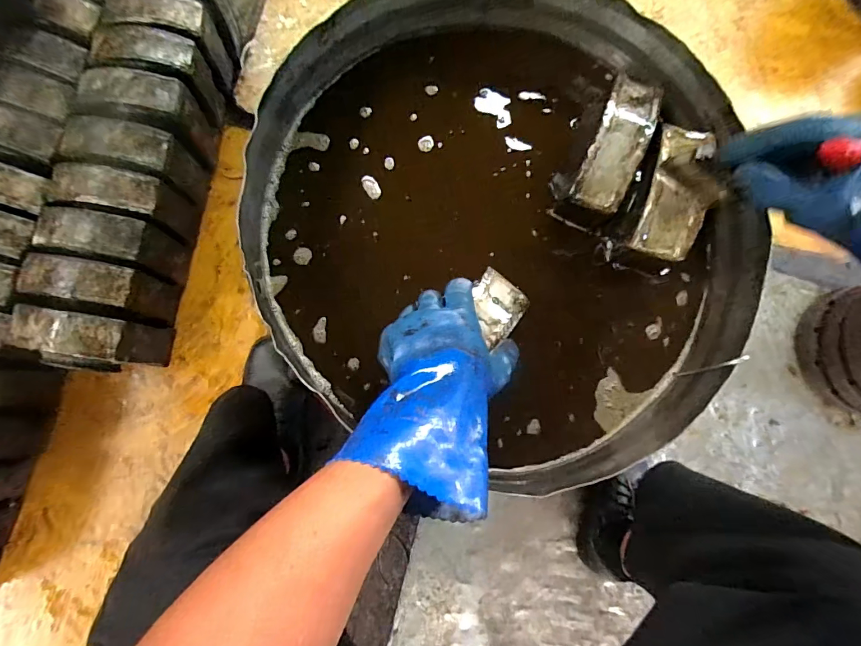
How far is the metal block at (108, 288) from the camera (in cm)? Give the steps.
Endpoints: (19, 274), (178, 302)
Actual size ~ 27.0 cm
Size in pixels = sqrt((178 - 19)**2 + (302 - 274)**2) = 161 px
Focal length ~ 430 px
Depth = focal length * actual size / size in pixels = 430 * 27.0 / 161 = 72.1 cm
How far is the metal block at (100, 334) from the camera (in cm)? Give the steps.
Endpoints: (6, 328), (170, 356)
Actual size ~ 27.7 cm
Size in pixels = sqrt((170 - 6)**2 + (356 - 328)**2) = 166 px
Depth = focal length * actual size / size in pixels = 430 * 27.7 / 166 = 71.8 cm
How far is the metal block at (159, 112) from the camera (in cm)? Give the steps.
Endpoints: (80, 78), (218, 135)
Actual size ~ 26.1 cm
Size in pixels = sqrt((218 - 80)**2 + (135 - 78)**2) = 149 px
Depth = focal length * actual size / size in pixels = 430 * 26.1 / 149 = 75.3 cm
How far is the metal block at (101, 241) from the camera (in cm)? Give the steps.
Endpoints: (38, 220), (190, 260)
Actual size ~ 26.6 cm
Size in pixels = sqrt((190 - 38)**2 + (260 - 220)**2) = 157 px
Depth = focal length * actual size / size in pixels = 430 * 26.6 / 157 = 72.9 cm
